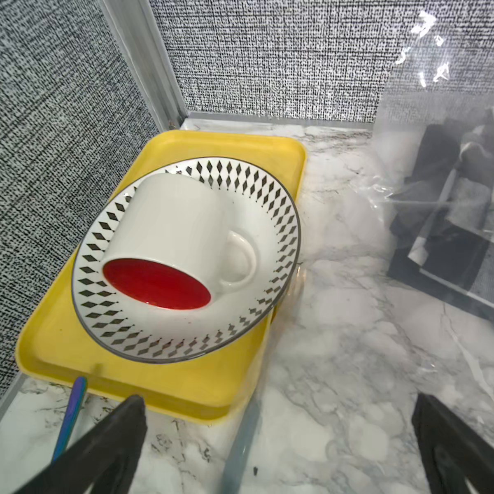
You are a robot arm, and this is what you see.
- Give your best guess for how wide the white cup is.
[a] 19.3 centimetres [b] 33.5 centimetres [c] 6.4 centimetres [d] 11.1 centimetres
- [d] 11.1 centimetres
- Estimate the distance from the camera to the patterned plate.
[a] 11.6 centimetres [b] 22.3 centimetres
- [b] 22.3 centimetres
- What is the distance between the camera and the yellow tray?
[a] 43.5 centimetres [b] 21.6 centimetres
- [b] 21.6 centimetres
